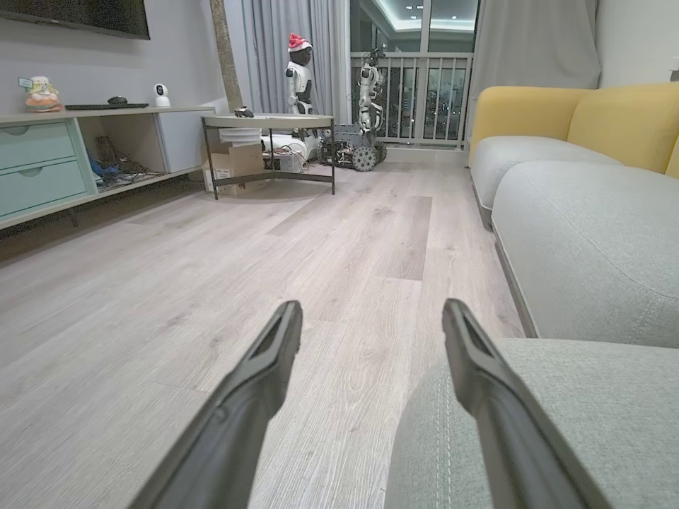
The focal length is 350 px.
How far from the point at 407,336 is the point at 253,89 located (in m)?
3.298

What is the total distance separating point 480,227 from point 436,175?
1.272 m

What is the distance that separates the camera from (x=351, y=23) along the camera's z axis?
344.0cm

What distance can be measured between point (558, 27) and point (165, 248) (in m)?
3.298

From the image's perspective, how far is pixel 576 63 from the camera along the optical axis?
8.826 ft

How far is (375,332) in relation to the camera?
94.0 centimetres

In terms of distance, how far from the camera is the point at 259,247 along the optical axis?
59.52 inches

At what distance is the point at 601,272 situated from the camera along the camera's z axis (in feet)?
1.782

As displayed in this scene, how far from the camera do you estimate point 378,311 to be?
1034 millimetres

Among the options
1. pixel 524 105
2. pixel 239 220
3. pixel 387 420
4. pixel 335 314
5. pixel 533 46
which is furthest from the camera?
pixel 533 46

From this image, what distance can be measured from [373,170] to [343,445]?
8.967 feet

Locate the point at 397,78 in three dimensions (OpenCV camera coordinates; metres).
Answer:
(0.588, -1.786, 3.560)

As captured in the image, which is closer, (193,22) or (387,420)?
(387,420)

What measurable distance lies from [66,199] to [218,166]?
86.0cm

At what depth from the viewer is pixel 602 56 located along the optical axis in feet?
8.363

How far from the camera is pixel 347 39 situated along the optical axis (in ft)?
10.994

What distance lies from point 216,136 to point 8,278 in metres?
1.240

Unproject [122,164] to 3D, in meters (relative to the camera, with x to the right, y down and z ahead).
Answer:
(-1.155, -0.482, 1.992)

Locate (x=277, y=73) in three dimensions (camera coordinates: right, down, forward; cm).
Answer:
(-58.5, -173.0, 345.7)

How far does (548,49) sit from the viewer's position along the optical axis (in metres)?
2.767

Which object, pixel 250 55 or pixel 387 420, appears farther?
pixel 250 55

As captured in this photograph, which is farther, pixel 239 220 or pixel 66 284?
pixel 239 220

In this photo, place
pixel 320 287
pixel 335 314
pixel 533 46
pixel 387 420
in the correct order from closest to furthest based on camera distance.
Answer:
1. pixel 387 420
2. pixel 335 314
3. pixel 320 287
4. pixel 533 46
